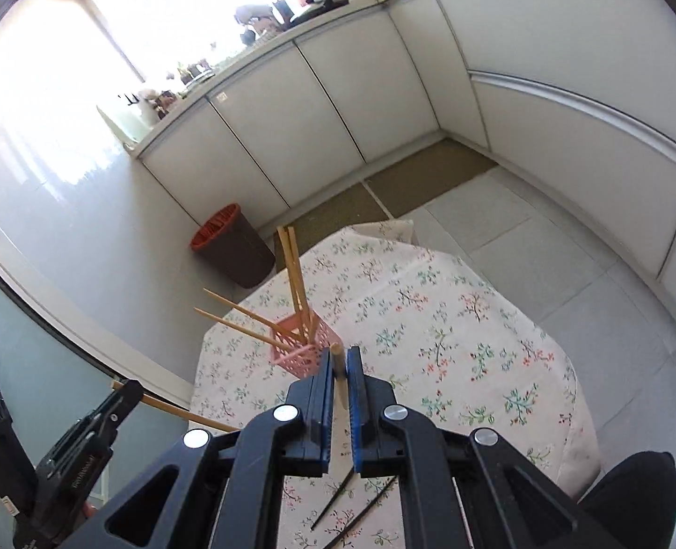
**Distance from the spot at (240,96) to the spot at (306,432), in inches? Roughly is fine. Leave out the unit.**
48

**Point to the floral table, then give the depth in inches.**
(463,352), 14 in

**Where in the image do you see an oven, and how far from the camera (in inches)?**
not in the image

**Estimate how far the pink lattice basket at pixel (299,352) lies from the spot at (230,250) in the physical scene. [inches] Roughly is fine. Leave out the unit.**
32

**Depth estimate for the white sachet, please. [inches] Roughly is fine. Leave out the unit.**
can't see any white sachet

